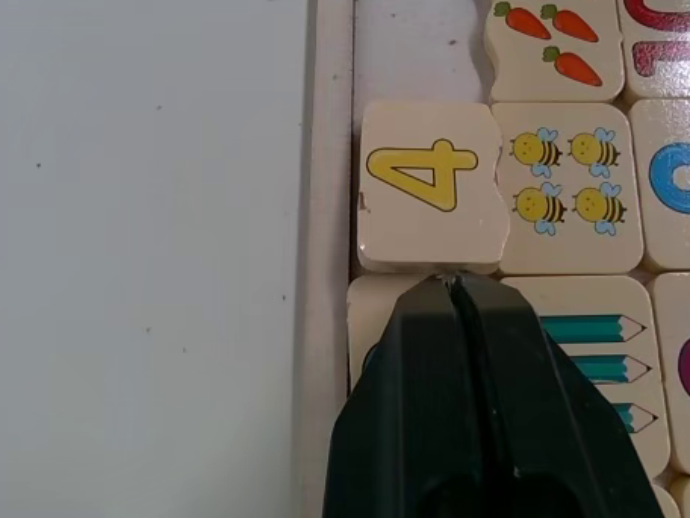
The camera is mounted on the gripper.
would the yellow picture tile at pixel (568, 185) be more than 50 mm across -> No
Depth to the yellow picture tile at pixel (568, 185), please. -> About 116 mm
